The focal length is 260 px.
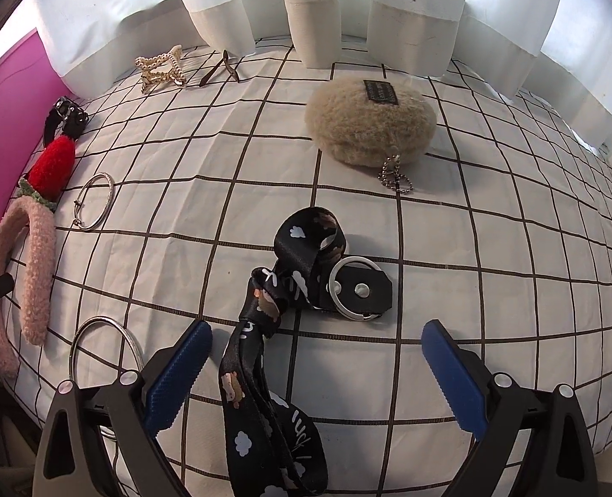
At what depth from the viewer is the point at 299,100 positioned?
177 millimetres

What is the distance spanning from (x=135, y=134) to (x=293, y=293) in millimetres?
199

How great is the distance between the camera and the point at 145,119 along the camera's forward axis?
183mm

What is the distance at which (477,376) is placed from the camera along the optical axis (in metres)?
0.06

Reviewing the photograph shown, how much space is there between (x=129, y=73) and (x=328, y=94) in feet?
1.13

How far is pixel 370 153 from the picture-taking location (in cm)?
12.8

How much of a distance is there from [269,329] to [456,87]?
10.70 inches

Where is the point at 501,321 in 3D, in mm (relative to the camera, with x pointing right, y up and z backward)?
(106, -39, -108)

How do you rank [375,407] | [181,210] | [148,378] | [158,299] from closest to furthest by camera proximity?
[148,378], [375,407], [158,299], [181,210]

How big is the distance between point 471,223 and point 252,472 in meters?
0.17

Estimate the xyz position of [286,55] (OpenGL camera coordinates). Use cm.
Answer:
(-2.2, 19.5, -21.0)

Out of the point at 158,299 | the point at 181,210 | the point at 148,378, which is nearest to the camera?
the point at 148,378

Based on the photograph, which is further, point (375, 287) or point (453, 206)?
point (453, 206)

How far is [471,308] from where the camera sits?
4.42 inches

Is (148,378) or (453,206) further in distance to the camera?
(453,206)

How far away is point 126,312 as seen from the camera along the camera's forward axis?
0.12 meters

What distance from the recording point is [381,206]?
137mm

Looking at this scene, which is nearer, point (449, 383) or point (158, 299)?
point (449, 383)

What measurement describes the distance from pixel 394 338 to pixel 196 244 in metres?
0.11

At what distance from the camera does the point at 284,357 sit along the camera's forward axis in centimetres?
10.8

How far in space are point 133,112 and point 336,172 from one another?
0.715ft

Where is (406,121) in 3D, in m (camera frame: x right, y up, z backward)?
(0.051, 0.066, -0.115)

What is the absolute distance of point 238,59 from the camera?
213mm
